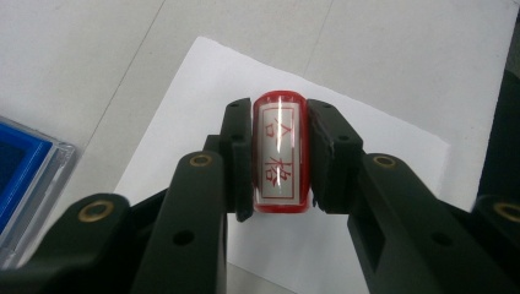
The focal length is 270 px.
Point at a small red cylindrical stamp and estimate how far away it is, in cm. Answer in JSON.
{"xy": [280, 141], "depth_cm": 10.1}
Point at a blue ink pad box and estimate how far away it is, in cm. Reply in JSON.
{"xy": [37, 157], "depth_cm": 11.9}
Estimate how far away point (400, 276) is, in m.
0.06
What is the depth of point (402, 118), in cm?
14.5
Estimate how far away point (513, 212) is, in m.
0.06
